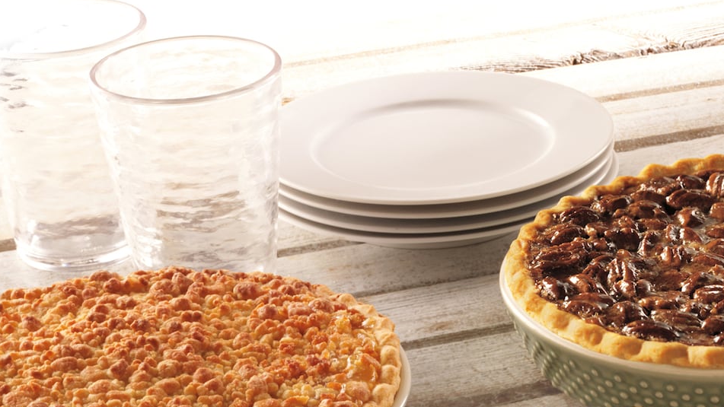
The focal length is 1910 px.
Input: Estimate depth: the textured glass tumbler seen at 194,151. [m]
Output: Its depth is about 1.089 meters.
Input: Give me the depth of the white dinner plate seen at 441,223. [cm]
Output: Approximately 116.2 centimeters.
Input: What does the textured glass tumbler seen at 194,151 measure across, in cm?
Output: Around 9.7 centimeters, I'd say.
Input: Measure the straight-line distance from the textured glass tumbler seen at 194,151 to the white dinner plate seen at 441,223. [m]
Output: approx 0.161 meters
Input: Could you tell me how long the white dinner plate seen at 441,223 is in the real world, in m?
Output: My estimate is 0.203 meters.
